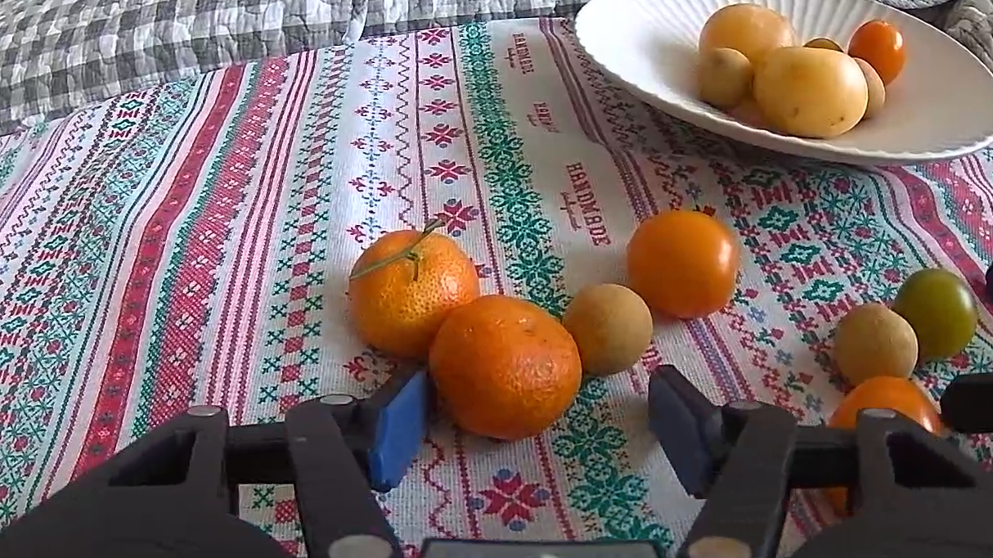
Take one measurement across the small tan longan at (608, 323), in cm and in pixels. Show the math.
True span ≈ 2.5 cm
Opposite edges: (592, 286), (629, 368)
Span in the image = √((629 − 592)² + (368 − 286)²) = 90 px
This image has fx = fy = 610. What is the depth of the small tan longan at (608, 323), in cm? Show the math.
Depth = focal length × true span ÷ span in the image = 610 × 2.5 ÷ 90 = 16.9 cm
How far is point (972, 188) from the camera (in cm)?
22.2
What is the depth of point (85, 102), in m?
0.320
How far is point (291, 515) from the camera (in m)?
0.129
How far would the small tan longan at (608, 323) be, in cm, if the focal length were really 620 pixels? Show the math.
Depth = focal length × true span ÷ span in the image = 620 × 2.5 ÷ 90 = 17.2 cm
